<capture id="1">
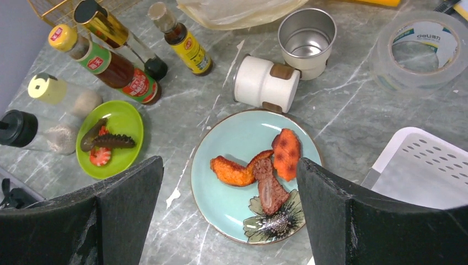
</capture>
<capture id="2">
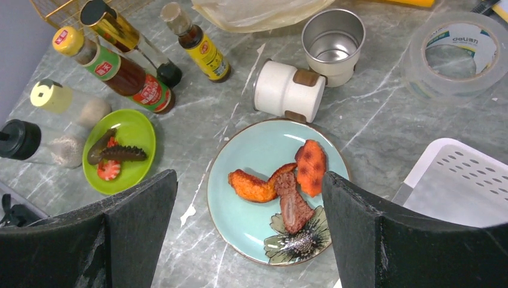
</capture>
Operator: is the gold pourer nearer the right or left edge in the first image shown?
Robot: left
